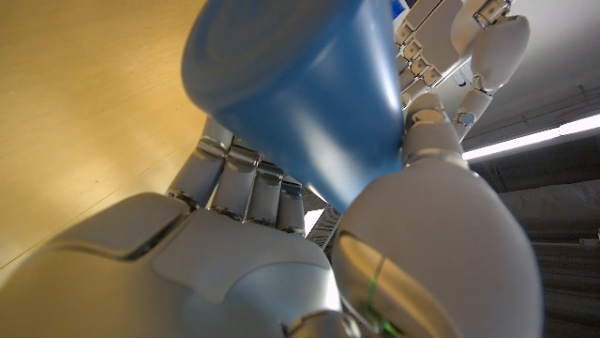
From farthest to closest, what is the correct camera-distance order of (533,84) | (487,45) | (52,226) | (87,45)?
1. (533,84)
2. (52,226)
3. (487,45)
4. (87,45)

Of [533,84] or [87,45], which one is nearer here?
[87,45]

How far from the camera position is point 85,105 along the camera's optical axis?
191 millimetres

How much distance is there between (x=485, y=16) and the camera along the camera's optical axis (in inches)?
8.93

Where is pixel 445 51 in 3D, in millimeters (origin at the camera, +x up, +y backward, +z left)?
(136, -248, -179)

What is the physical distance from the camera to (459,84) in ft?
12.511

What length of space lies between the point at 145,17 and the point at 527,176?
4.892 m

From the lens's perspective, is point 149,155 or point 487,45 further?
point 149,155

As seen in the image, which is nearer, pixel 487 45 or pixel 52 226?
pixel 487 45

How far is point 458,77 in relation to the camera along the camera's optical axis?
378.3cm

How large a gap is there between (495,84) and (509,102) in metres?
4.470

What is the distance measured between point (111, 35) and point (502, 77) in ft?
1.234

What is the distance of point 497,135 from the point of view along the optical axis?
357.1 centimetres

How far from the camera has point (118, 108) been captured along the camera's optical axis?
226mm

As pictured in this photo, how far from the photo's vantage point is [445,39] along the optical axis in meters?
0.246

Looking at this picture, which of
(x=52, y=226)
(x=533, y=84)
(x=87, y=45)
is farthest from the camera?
(x=533, y=84)

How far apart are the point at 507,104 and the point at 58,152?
15.942 ft

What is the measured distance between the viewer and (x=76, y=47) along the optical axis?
145mm

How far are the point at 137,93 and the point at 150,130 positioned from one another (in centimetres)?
10.0

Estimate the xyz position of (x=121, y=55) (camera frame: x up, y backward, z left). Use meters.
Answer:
(0.093, -0.176, 0.148)

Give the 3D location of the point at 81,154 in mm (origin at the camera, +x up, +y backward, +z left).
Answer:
(21, -241, 249)

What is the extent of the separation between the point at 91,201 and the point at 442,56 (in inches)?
22.83

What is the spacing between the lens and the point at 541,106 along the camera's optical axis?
307.7 centimetres
